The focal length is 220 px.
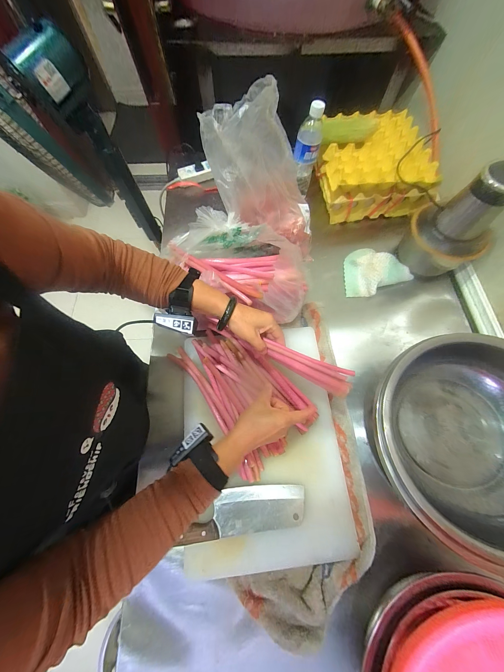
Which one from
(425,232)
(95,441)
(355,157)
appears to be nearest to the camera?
(95,441)

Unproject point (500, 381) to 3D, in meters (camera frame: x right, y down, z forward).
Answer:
(0.473, 0.086, 0.421)

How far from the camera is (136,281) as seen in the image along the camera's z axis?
0.325 meters

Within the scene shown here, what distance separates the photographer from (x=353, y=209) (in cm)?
65.4

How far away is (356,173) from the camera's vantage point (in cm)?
56.7

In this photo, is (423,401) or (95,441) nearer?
(95,441)

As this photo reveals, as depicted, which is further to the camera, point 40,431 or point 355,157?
point 355,157

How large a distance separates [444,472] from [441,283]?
473 mm

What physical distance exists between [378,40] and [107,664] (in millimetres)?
2415

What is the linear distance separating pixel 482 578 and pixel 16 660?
0.547m

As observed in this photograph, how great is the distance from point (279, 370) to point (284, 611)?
405 mm

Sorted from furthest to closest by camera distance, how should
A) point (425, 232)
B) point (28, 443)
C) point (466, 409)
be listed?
point (425, 232)
point (466, 409)
point (28, 443)

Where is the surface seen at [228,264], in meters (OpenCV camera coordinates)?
(-0.053, -0.158, 0.490)

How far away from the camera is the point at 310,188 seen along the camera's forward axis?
0.745 m

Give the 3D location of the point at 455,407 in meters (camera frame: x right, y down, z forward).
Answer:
(0.425, 0.149, 0.463)

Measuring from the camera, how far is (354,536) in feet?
1.344

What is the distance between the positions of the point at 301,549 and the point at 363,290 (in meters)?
0.583

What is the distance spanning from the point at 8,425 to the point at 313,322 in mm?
537

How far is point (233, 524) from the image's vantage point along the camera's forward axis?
0.407 metres

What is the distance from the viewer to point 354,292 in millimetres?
595

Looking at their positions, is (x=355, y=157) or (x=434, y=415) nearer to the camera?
(x=434, y=415)

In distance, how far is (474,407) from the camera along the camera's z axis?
457mm

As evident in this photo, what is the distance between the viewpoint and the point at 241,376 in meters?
0.485
